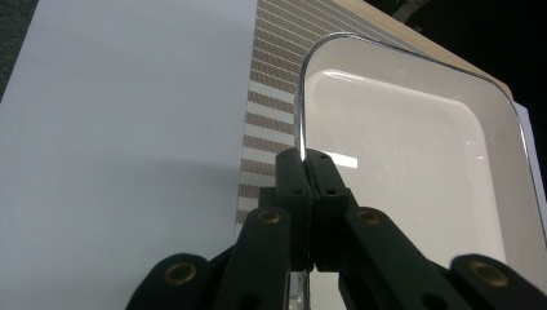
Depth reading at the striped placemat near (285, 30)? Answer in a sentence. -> The range from the camera to the striped placemat near (285, 30) is 31 cm.
